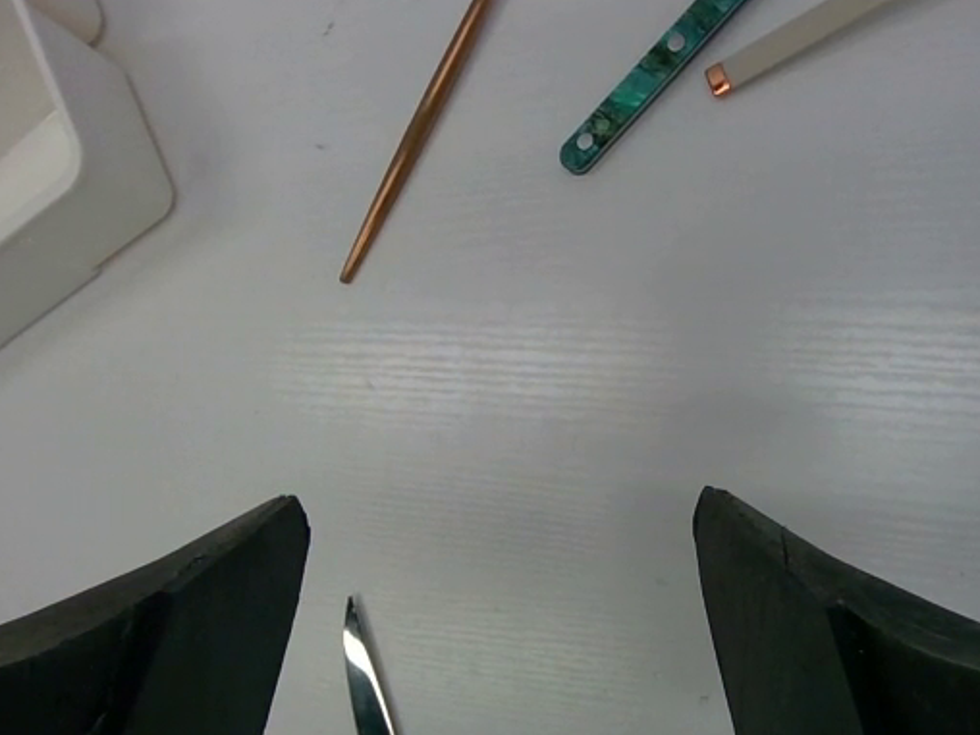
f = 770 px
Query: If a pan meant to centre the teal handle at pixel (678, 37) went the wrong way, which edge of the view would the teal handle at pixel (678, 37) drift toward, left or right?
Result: Right.
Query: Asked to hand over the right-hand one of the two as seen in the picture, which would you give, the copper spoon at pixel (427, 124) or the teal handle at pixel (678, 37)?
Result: The teal handle.
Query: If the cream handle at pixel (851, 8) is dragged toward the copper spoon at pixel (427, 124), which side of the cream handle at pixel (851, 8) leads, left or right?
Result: Left.
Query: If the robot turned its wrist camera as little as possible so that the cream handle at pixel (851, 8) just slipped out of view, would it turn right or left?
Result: Left.
